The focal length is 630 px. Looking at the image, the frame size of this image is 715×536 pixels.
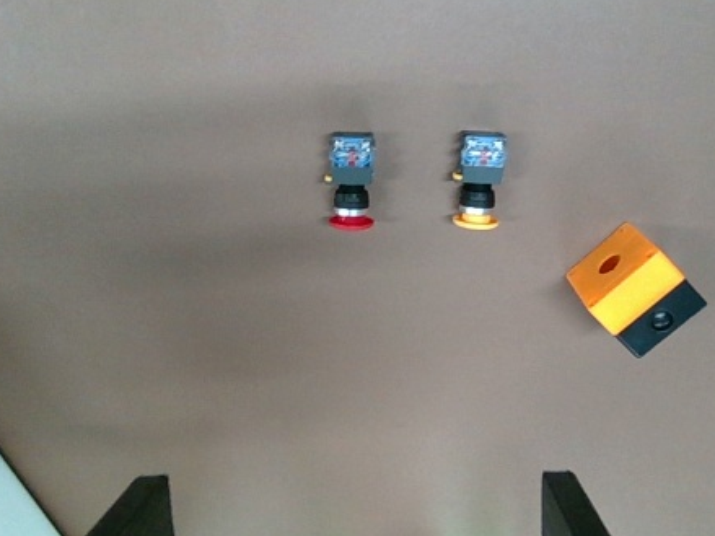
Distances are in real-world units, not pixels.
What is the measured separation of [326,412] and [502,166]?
0.294 m

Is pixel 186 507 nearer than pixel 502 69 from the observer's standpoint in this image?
No

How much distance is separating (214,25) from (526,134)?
0.863ft

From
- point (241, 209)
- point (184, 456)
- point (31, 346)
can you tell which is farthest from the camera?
point (184, 456)

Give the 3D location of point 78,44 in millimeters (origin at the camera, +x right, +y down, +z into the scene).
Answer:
(-218, -175, 502)

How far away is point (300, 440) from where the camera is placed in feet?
2.081

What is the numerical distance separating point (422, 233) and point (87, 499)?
449 mm

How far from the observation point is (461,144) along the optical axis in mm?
515

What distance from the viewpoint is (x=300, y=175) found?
1.748ft

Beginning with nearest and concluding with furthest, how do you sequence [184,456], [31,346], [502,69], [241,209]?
1. [502,69]
2. [241,209]
3. [31,346]
4. [184,456]

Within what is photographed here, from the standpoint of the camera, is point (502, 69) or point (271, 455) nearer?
point (502, 69)

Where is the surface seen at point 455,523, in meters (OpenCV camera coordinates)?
(0.104, 0.271, 0.666)

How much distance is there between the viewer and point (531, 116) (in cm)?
50.3

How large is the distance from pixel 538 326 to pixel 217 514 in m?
0.387

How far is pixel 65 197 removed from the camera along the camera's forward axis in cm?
55.1

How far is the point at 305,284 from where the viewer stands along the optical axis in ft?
1.872

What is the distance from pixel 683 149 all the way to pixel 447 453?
362mm

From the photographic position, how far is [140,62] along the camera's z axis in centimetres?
50.5

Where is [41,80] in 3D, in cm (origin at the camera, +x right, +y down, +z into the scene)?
(-25.2, -15.0, 51.5)

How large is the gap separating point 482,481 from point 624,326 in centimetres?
24.6

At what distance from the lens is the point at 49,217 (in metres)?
0.559

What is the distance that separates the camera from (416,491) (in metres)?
0.652

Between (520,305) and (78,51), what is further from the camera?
(520,305)
